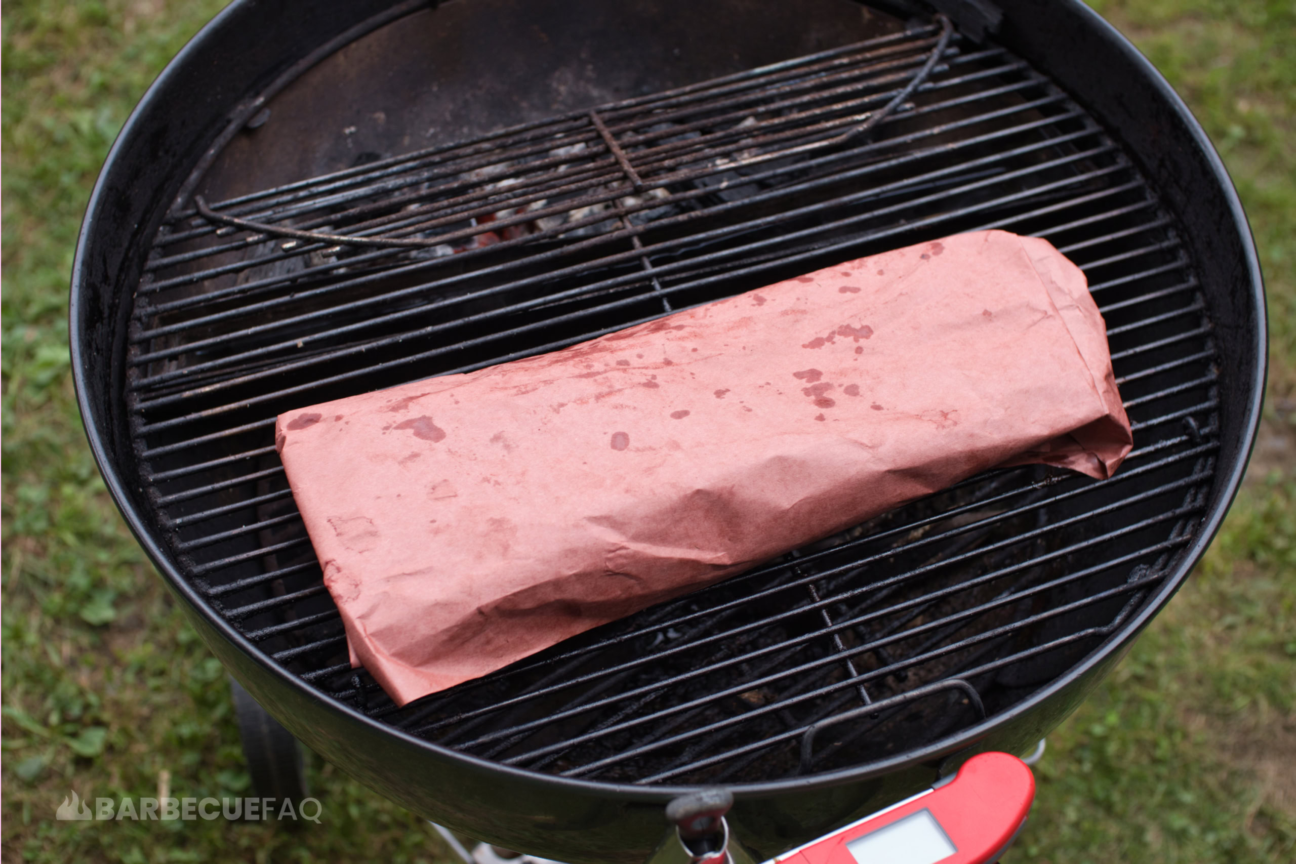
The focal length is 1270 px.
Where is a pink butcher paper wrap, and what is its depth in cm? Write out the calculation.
Pixel: (691, 451)
Edge pixels: (322, 561), (1099, 321)
Size in pixels = sqrt((1099 - 322)**2 + (561 - 321)**2) = 813 px
True size ~ 39.5 cm
Distance from the camera = focal length * true size / size in pixels = 1270 * 39.5 / 813 = 61.7 cm
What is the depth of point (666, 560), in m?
0.598
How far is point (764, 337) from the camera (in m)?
0.657
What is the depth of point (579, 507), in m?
0.592
